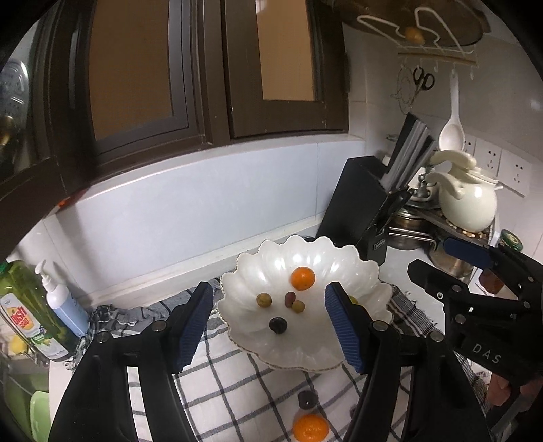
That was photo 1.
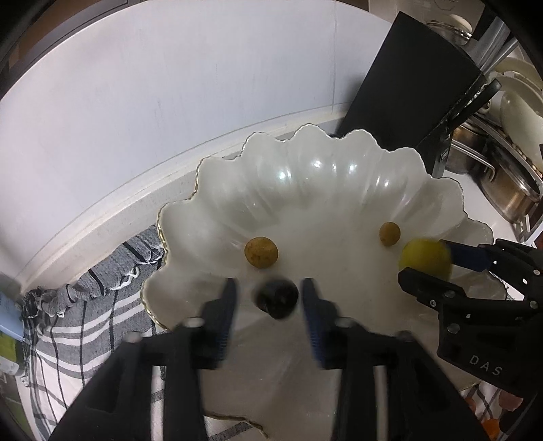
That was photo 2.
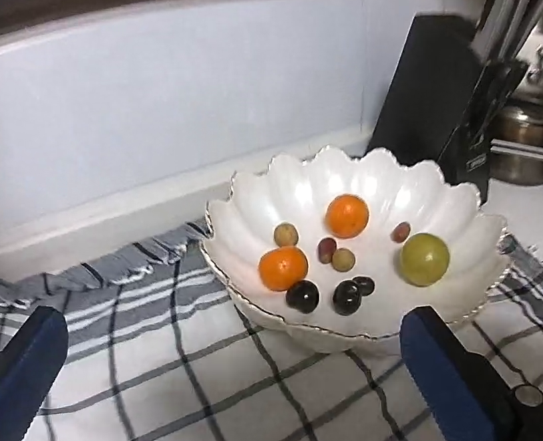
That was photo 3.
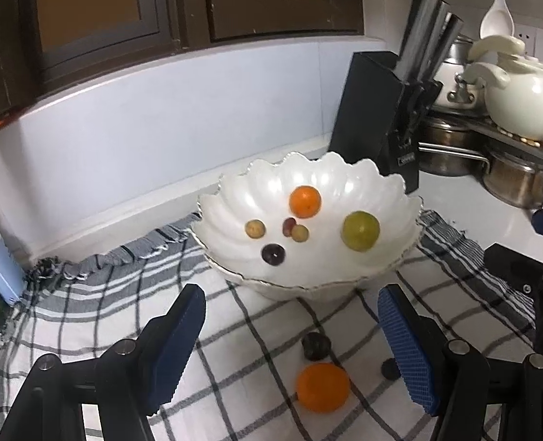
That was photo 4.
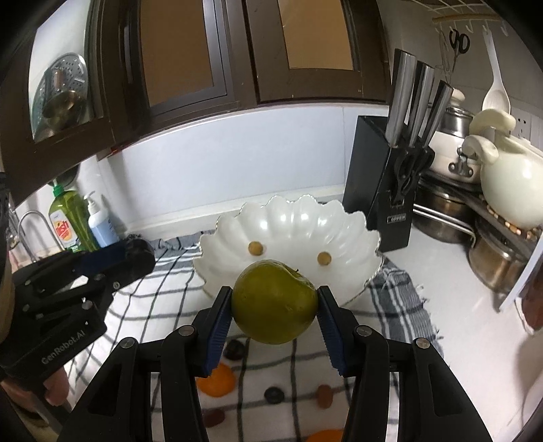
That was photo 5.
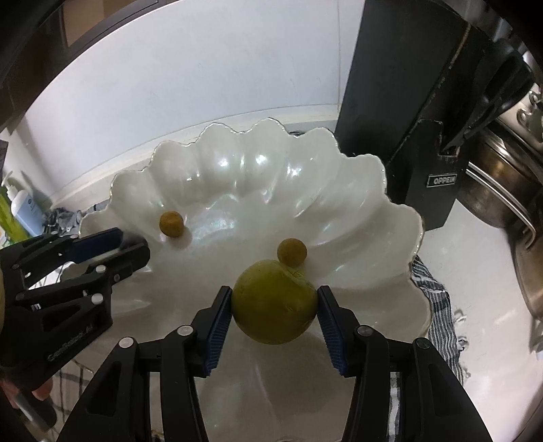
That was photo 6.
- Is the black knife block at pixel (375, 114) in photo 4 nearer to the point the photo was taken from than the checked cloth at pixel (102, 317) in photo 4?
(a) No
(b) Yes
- a
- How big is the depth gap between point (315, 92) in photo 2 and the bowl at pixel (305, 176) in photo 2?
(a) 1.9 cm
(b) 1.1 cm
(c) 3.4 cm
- c
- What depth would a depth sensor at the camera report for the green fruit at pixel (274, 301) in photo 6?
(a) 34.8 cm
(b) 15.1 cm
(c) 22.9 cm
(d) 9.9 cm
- d
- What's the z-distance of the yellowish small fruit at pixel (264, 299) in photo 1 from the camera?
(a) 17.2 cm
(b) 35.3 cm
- b
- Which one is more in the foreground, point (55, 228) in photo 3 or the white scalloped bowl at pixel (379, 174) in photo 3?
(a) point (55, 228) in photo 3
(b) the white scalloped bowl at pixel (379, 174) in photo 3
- a
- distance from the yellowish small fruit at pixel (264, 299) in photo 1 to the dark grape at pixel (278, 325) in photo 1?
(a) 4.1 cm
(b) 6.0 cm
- b
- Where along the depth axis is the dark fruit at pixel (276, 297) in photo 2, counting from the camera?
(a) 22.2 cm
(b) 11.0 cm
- b
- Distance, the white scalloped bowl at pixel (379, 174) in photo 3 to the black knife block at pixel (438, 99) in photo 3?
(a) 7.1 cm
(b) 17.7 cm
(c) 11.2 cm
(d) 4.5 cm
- c
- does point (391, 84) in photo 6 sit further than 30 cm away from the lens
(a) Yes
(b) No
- b
